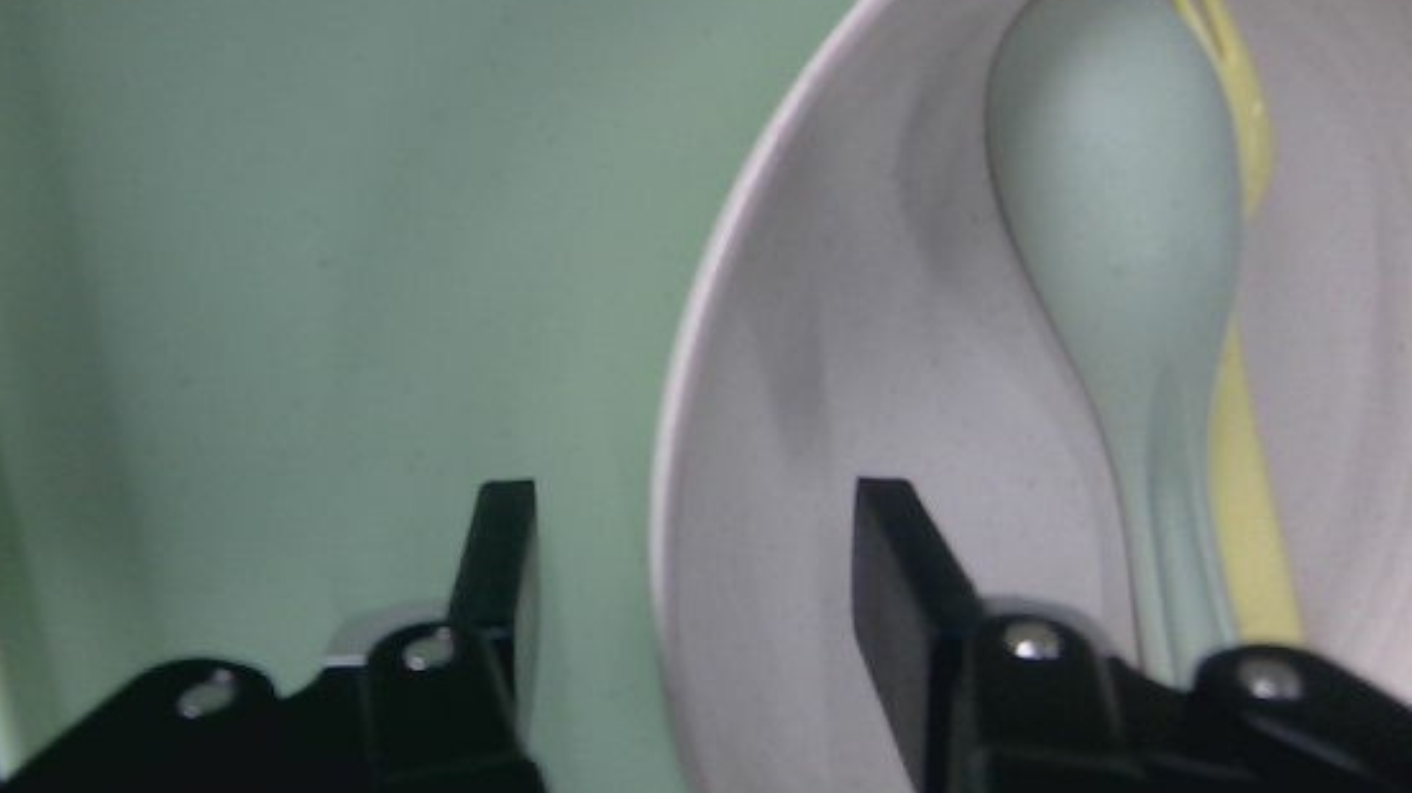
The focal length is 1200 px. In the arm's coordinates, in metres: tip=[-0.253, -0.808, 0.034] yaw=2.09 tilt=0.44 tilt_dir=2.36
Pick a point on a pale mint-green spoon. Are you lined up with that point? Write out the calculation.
Pale mint-green spoon: pixel (1108, 118)
Where the gripper would land: (700, 557)
Gap right in the picture ≈ 0.071 m
Gap up in the picture ≈ 0.057 m
Picture right, in the arm's axes = (cos(yaw), sin(yaw)) = (cos(2.09), sin(2.09)) = (-0.496, 0.868)
Picture up, in the arm's axes = (-sin(yaw), cos(yaw)) = (-0.868, -0.496)
Move = gap right × picture right + gap up × picture up = 0.071 × (-0.496, 0.868) + 0.057 × (-0.868, -0.496) = (-0.085, 0.033) m
New position = tip + move = (-0.253, -0.808) + (-0.085, 0.033) = (-0.338, -0.775) m
Length of the move = √((-0.085)² + 0.033²) = 0.091 m
Lined up (within 0.02 m)? 0.091 ≥ 0.02, so no
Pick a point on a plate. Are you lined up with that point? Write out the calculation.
Plate: pixel (863, 336)
Where the gripper would land: (700, 557)
Gap right in the picture ≈ 0.039 m
Gap up in the picture ≈ 0.024 m
Picture right, in the arm's axes = (cos(yaw), sin(yaw)) = (cos(2.09), sin(2.09)) = (-0.496, 0.868)
Picture up, in the arm's axes = (-sin(yaw), cos(yaw)) = (-0.868, -0.496)
Move = gap right × picture right + gap up × picture up = 0.039 × (-0.496, 0.868) + 0.024 × (-0.868, -0.496) = (-0.040, 0.022) m
New position = tip + move = (-0.253, -0.808) + (-0.040, 0.022) = (-0.293, -0.786) m
Length of the move = √((-0.040)² + 0.022²) = 0.046 m
Lined up (within 0.02 m)? 0.046 ≥ 0.02, so no
